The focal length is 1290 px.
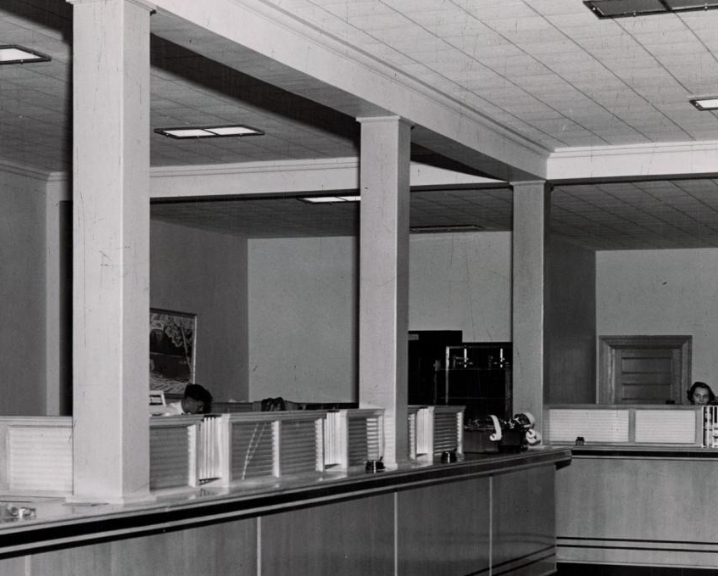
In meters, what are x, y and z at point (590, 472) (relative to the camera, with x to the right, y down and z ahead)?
(1.89, 1.50, 10.36)

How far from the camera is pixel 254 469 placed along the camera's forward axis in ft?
20.5

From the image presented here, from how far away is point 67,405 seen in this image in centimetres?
1201

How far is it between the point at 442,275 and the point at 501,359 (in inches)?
55.0

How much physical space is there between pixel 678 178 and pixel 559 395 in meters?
5.26

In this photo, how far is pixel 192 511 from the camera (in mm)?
5251

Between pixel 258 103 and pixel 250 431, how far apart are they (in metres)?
3.37

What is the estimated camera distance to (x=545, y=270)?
10.3m

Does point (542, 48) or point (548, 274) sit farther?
point (548, 274)

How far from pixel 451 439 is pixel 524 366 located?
1875 mm

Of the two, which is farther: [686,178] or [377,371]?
[686,178]

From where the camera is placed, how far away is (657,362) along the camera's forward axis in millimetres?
15925

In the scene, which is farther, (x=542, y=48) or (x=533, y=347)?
(x=533, y=347)

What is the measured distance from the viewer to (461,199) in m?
12.6

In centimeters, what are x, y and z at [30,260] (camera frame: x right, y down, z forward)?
(-300, -24, 1196)

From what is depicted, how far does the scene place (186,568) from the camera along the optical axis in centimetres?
523

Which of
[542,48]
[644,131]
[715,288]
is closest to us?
[542,48]

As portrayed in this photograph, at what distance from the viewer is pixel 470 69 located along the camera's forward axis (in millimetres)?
7714

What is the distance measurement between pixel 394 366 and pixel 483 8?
7.64 feet

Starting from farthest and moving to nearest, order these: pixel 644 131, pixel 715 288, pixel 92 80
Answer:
pixel 715 288 > pixel 644 131 > pixel 92 80

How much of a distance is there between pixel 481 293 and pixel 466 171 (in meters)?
4.78

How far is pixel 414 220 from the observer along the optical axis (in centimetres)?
1429

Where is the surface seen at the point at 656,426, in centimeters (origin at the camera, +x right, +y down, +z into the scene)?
(244, 113, 1041)
